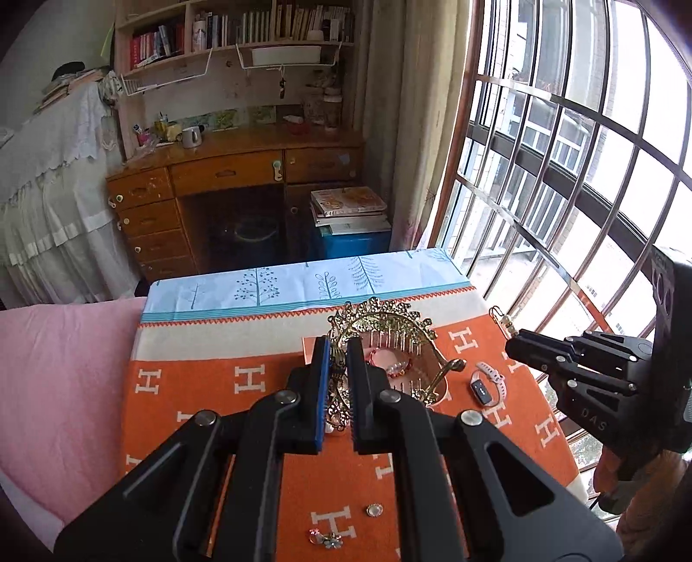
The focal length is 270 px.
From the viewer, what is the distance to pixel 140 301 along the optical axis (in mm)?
576

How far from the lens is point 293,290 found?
1.586ft

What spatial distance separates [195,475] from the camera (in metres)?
0.042

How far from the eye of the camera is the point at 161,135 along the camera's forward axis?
1099mm

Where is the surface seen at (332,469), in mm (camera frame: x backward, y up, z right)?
(-259, -241, -8)

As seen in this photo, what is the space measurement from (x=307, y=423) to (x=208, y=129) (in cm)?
168.8

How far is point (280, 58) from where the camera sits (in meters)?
0.895

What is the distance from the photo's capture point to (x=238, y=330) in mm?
406

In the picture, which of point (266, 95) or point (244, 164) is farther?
point (266, 95)

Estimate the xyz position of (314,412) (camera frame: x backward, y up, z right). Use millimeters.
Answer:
(-73, -43, -7)

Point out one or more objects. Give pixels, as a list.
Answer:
- pink tray (309, 348)
- gold hair comb (381, 322)

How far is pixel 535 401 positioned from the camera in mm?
313

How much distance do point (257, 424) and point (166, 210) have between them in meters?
1.257

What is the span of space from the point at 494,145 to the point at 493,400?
76.8cm

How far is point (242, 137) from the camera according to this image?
1100 mm

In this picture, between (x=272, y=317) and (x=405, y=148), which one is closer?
(x=272, y=317)

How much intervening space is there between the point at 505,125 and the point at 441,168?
30.6 cm

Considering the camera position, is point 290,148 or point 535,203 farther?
point 290,148
